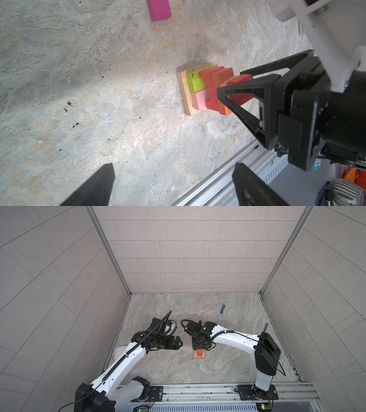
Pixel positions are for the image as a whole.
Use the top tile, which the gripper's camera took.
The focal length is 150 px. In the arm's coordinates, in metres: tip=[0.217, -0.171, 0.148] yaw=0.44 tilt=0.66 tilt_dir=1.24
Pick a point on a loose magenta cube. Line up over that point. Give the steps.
Loose magenta cube: at (159, 8)
Spot straight below the gripper: (127, 123)
Offset right in the picture ≈ 0.042 m
Offset up in the picture ≈ 0.160 m
Picture right, in the arm's axes = (cos(yaw), sin(yaw)) = (cos(0.44), sin(0.44)) = (0.905, 0.426)
Picture up, in the arm's axes = (-sin(yaw), cos(yaw)) = (-0.426, 0.905)
Move = offset right × picture right + offset up × picture up = 0.042 × (0.905, 0.426) + 0.160 × (-0.426, 0.905) = (-0.030, 0.163) m
New position = tip + move = (0.217, -0.171) + (-0.030, 0.163) = (0.187, -0.008) m
Distance to move = √((-0.030)² + 0.163²) = 0.166 m
Already lined up (within 0.02 m)? 0.166 ≥ 0.02, so no
